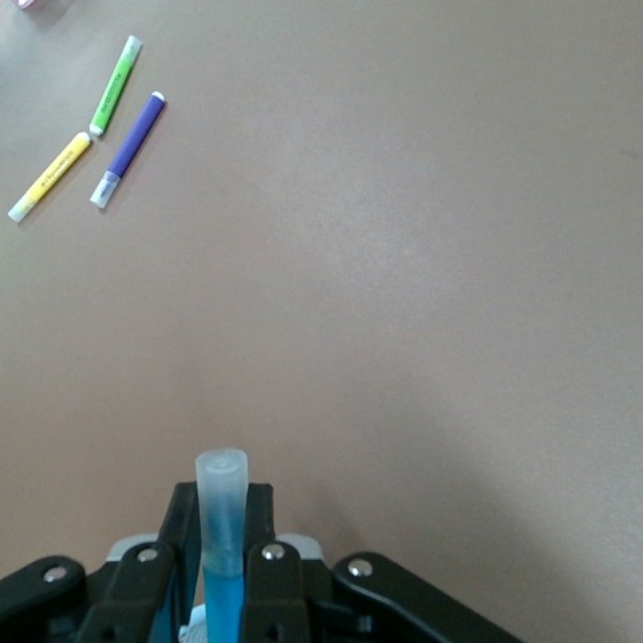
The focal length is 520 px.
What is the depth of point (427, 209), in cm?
32.5
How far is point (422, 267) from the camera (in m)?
0.312
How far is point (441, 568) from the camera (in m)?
0.248
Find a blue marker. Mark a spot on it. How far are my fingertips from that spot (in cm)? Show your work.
Where the fingertips would meet: pixel (223, 512), depth ≈ 16.4 cm
Blue marker: pixel (134, 141), depth ≈ 52.2 cm
Forward = object depth - fingertip depth = 52.2 - 16.4 = 35.8 cm
Right of the fingertips ≈ -11.3 cm
Down from the fingertips ≈ -24.4 cm
Distance = √(forward² + right² + down²) = √(35.8² + (-11.3)² + (-24.4)²) = 44.8 cm
